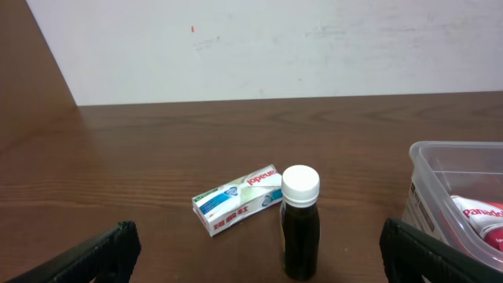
Between the white toothpaste box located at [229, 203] and the white cap, the closer to the fingers is the white cap.
Along the tool axis, the container located at [458, 167] sits beyond the tool tip by one hundred forty-three millimetres.
The bottle is located one hundred fourteen millimetres from the end effector's fingertips.
